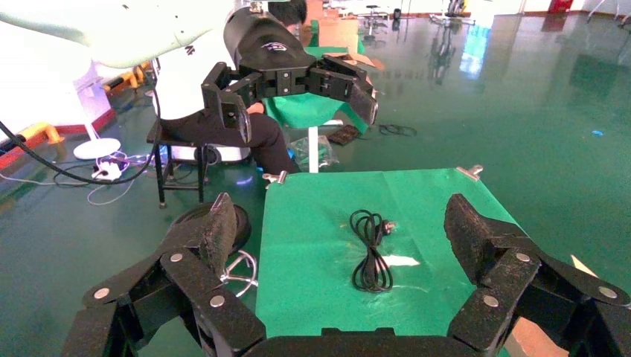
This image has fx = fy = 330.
the camera and point x=413, y=238 more than 1 m apart?
1: Yes 2: No
2: No

quick q: point x=439, y=47 under 6.3 m from the cam?
1: Yes 2: No
1: Yes

Say the depth of point x=184, y=175.
1: 1.22 m 2: 2.21 m 3: 3.98 m 4: 0.68 m
2: 2.21 m

Point x=1, y=214 — depth?
1: 3.17 m 2: 1.93 m
2: 1.93 m

